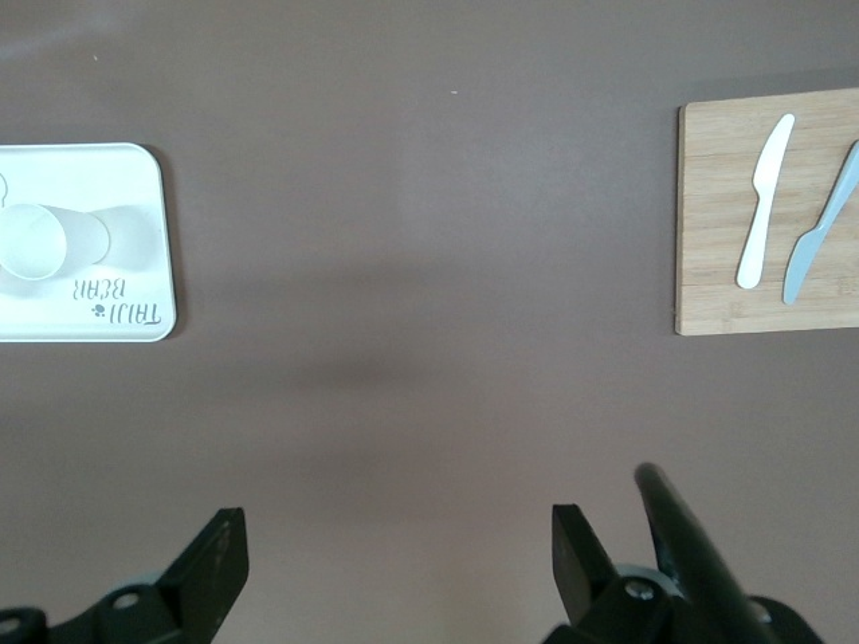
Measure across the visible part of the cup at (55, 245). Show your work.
Real span ≈ 7.0 cm
Opposite edges: (55, 207), (55, 275)
Span in pixels = 275 - 207 = 68 px
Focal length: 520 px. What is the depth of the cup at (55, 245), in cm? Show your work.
Distance from the camera = focal length × real span / span in pixels = 520 × 7.0 / 68 = 53.5 cm
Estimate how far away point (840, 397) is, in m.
0.574
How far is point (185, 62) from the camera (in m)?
0.544
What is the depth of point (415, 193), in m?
0.558
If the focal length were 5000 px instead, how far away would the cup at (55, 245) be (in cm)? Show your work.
Distance from the camera = focal length × real span / span in pixels = 5000 × 7.0 / 68 = 514.7 cm
